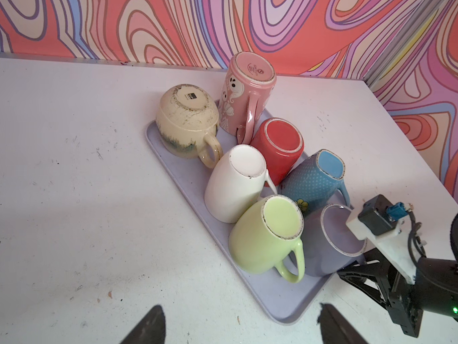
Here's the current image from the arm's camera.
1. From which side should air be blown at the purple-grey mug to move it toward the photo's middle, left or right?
Right
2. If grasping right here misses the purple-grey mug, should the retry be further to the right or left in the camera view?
Right
